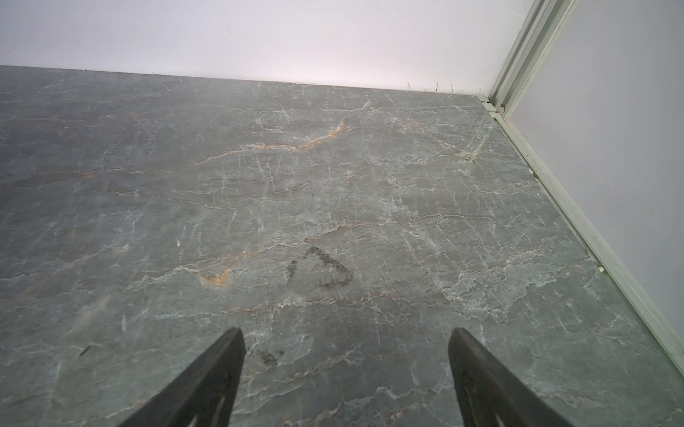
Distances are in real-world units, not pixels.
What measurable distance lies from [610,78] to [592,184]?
4.26 inches

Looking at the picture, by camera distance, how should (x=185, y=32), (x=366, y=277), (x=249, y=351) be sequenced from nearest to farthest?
1. (x=249, y=351)
2. (x=366, y=277)
3. (x=185, y=32)

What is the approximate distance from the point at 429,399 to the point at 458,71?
431 millimetres

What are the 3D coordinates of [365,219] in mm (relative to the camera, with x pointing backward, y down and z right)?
(-218, 12, 18)

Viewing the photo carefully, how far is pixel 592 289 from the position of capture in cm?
19.0

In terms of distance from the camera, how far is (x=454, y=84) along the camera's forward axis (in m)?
0.411

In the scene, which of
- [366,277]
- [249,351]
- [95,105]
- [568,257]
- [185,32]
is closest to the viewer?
[249,351]

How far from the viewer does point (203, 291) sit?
6.67 inches

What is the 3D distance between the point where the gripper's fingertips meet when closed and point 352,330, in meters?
0.072

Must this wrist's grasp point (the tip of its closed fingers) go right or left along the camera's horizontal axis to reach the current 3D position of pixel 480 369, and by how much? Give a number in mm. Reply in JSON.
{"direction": "right", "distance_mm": 42}

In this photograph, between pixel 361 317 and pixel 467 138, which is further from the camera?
pixel 467 138

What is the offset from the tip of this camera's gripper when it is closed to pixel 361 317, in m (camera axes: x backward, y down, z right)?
(-0.071, 0.022, 0.012)

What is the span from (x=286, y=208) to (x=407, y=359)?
5.74 inches

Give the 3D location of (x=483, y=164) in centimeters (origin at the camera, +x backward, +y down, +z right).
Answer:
(-27.8, -4.4, 15.9)

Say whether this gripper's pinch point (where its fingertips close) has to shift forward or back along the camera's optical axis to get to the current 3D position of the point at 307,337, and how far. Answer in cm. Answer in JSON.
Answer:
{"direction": "forward", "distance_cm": 6.1}

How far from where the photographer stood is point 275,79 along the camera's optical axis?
0.386m

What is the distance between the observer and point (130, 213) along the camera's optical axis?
0.206 m

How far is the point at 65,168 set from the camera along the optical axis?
0.233 meters

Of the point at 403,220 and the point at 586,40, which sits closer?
the point at 403,220

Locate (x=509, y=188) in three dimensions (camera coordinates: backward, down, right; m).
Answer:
(-0.256, -0.017, 0.175)

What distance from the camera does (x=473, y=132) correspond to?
319mm

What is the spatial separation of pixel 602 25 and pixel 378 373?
1.357ft

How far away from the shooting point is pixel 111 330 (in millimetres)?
151

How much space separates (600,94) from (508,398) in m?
0.359

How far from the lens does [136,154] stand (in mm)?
252

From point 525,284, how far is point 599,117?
0.729 feet

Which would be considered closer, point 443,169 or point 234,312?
point 234,312
